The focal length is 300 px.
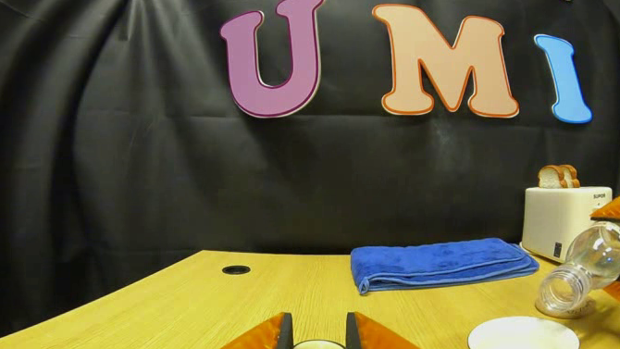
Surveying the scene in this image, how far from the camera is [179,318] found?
30.2 centimetres

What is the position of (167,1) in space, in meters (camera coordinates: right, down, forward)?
(-0.409, -0.564, 0.636)

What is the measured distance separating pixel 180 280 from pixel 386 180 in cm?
46.8

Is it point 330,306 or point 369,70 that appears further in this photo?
point 369,70

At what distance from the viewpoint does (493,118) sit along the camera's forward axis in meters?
0.581

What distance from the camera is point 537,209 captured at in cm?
49.8

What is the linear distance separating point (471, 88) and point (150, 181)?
2.588 ft

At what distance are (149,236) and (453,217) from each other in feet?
2.314

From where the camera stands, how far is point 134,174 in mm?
596

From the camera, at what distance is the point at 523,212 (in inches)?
22.40

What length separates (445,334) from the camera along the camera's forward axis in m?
0.256

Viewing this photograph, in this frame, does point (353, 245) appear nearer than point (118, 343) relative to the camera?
No

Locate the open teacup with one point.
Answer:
(523,345)

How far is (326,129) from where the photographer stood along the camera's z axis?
63.4cm

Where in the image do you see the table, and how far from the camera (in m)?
(147, 321), 0.279 m

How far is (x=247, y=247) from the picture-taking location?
665 mm

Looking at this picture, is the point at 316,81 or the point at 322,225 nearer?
the point at 316,81

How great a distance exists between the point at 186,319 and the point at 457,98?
69.0 centimetres

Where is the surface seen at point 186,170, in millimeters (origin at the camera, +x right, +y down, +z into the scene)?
(-292, -12, 659)
